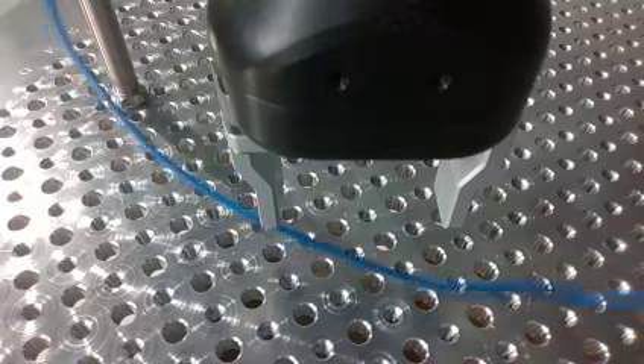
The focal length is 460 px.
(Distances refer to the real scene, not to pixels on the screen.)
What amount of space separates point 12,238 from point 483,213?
0.190 m

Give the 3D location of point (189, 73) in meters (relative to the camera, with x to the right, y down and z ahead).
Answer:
(-0.073, -0.065, 0.246)

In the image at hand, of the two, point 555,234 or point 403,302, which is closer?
point 403,302

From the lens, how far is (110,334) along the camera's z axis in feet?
0.521

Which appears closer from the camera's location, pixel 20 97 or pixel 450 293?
pixel 450 293

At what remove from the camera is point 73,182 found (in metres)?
0.198

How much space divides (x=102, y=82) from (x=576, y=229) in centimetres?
23.6

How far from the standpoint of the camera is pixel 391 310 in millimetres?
169

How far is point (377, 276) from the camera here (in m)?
0.176

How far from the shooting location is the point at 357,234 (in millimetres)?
188

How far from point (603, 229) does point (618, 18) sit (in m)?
0.181

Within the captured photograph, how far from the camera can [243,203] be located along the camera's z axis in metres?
0.195

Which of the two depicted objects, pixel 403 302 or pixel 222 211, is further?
pixel 222 211

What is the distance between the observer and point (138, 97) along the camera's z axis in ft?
0.747

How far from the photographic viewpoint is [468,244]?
188 millimetres

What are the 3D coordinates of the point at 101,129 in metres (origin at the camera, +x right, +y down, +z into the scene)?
(-0.107, -0.031, 0.219)

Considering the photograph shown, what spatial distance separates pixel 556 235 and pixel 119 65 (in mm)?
205

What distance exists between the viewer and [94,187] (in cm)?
19.7

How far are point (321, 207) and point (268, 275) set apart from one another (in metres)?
0.039

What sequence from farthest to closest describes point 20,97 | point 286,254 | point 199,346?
point 20,97, point 286,254, point 199,346

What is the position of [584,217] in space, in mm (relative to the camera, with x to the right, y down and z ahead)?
(110, 9, 198)

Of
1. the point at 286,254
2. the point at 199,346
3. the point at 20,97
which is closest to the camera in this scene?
the point at 199,346

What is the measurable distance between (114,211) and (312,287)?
0.088 meters
